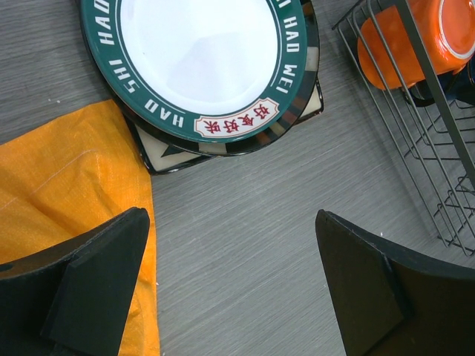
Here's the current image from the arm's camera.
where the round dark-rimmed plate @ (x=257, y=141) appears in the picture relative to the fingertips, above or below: above
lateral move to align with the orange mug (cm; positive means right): 19.9
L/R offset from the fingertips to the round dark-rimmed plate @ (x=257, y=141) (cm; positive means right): 2.3
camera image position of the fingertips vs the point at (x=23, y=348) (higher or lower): higher
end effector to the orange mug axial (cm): 20.2
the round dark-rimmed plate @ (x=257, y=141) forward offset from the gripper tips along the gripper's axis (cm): 12.6
